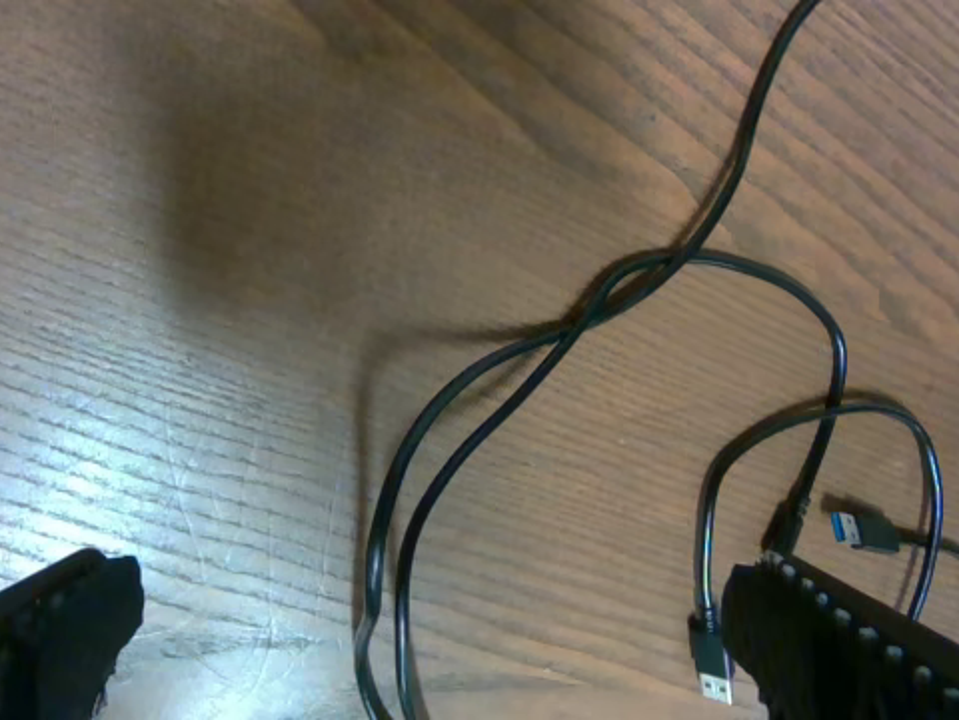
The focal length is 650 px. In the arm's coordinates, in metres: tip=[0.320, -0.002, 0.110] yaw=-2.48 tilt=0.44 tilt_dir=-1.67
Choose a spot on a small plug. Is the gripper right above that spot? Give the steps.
Small plug: at (714, 667)
Where the gripper would land: (317, 412)
Error right in the picture ≈ 0.160 m
Error up in the picture ≈ -0.116 m
Picture right, in the arm's axes = (cos(yaw), sin(yaw)) = (cos(-2.48), sin(-2.48)) = (-0.789, -0.614)
Picture up, in the arm's axes = (-sin(yaw), cos(yaw)) = (0.614, -0.789)
Move = error right · picture right + error up · picture up = 0.160 · (-0.789, -0.614) + (-0.116) · (0.614, -0.789) = (-0.197, -0.007) m
Goal = tip + move = (0.320, -0.002) + (-0.197, -0.007) = (0.123, -0.009) m
Length of the move = √((-0.197)² + (-0.007)²) = 0.197 m
Lined up (within 0.02 m)? 0.197 ≥ 0.02, so no
